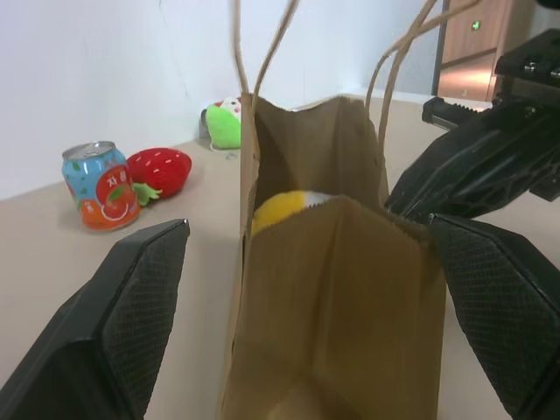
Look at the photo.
Measured in 3D, the distance from the spot at column 305, row 373 to the spot at column 534, row 154 is 14.0 centimeters.
The distance separating the spot at column 495, row 254 and the spot at column 186, row 50 is roughly 63.4 centimeters.
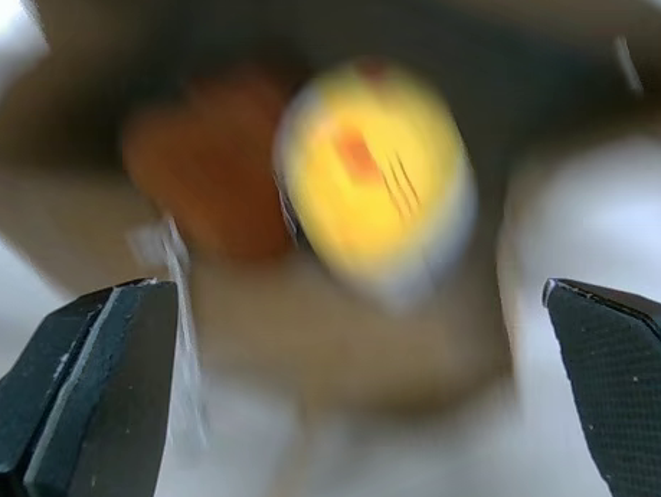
Measured in 3D, the distance from the spot at column 576, row 375 to the spot at column 87, row 357 is 7.8 centimeters.
The distance separating the spot at column 602, row 427 and the spot at column 77, row 461 is roughly 7.5 centimeters.
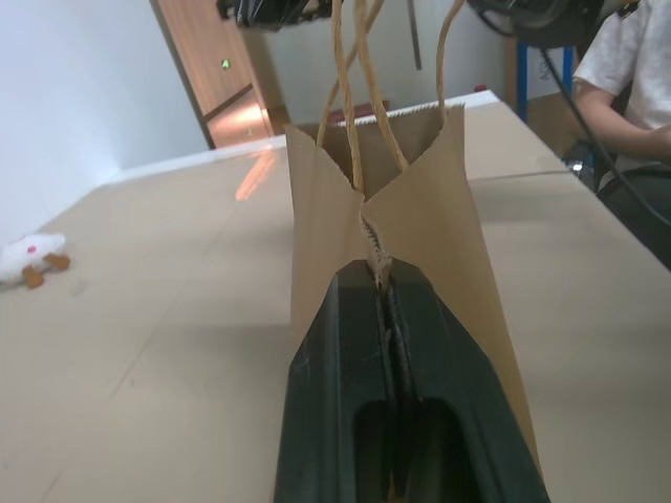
Measured in 3D, the distance from the spot at column 376, row 299 to the spot at column 241, row 184 is 58.2 centimeters.
The distance separating the spot at column 591, row 218 and the spot at column 582, row 221 is roughly 0.8 centimeters.
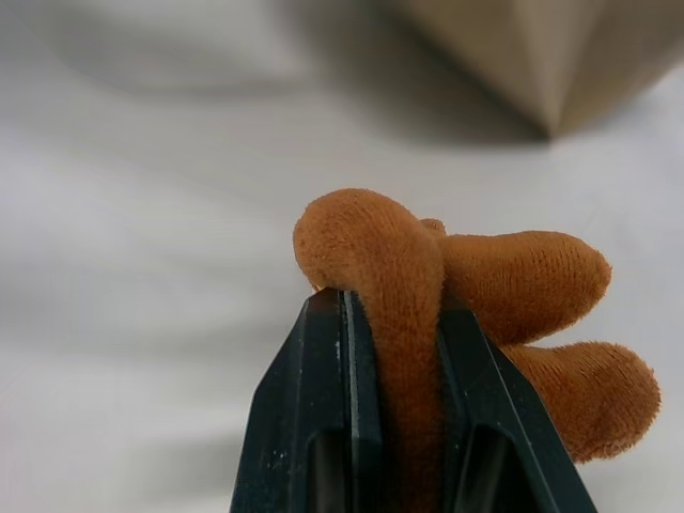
Measured in 3D, the distance from the spot at column 421, row 419 to the spot at column 307, row 236 is 3.9 centimeters.
The distance separating the spot at column 579, row 440 and the spot at column 319, row 212 is roughly 7.0 centimeters.
